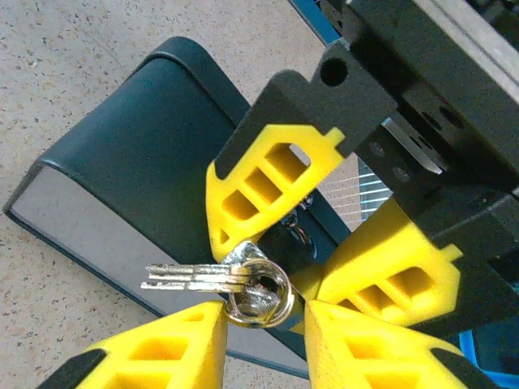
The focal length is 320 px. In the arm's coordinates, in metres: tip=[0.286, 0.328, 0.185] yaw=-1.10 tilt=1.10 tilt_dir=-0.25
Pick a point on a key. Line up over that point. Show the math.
Key: at (216, 279)
Spot straight below the gripper: (265, 315)
Gap right in the image ≈ -0.012 m
Gap up in the image ≈ 0.010 m
Image right, in the arm's axes = (cos(yaw), sin(yaw)) = (cos(-1.10), sin(-1.10)) = (0.454, -0.891)
Image up, in the arm's axes = (-sin(yaw), cos(yaw)) = (0.891, 0.454)
Move = gap right × image right + gap up × image up = -0.012 × (0.454, -0.891) + 0.010 × (0.891, 0.454) = (0.003, 0.015) m
New position = tip + move = (0.286, 0.328) + (0.003, 0.015) = (0.289, 0.343) m
Distance to move = √(0.003² + 0.015²) = 0.015 m
Lined up to begin with (within 0.02 m)? 0.015 < 0.02, so yes
